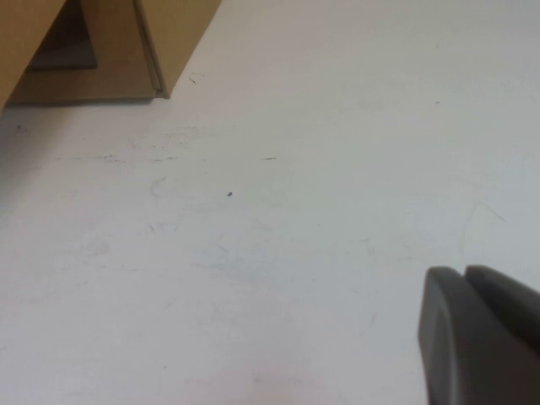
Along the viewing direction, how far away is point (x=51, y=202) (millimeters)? about 382 millimetres
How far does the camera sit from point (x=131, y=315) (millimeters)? about 290 millimetres
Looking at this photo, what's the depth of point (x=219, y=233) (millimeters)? about 332 millimetres
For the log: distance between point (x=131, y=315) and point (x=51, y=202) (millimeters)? about 140 millimetres
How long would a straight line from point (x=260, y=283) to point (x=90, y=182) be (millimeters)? about 178 millimetres
